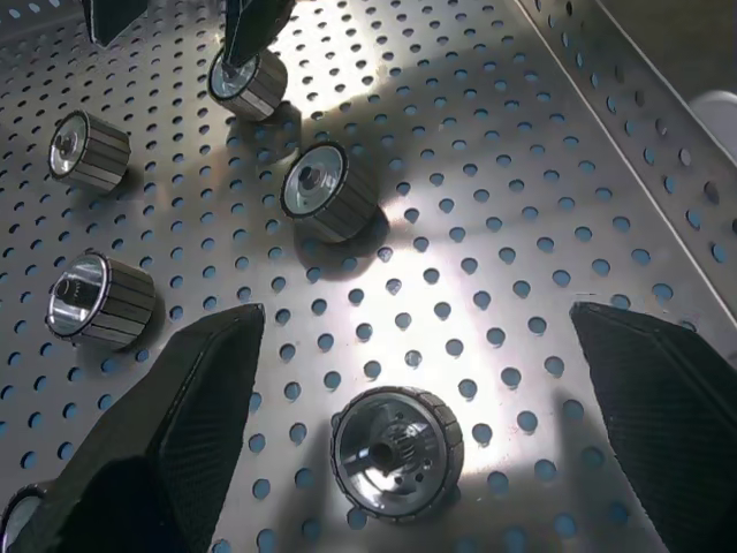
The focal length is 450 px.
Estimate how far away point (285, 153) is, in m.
0.214
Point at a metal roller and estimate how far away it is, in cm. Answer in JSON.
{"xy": [100, 304], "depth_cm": 15.9}
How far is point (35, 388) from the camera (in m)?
0.181
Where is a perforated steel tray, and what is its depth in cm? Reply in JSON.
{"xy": [548, 175], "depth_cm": 17.8}
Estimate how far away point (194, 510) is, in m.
0.067
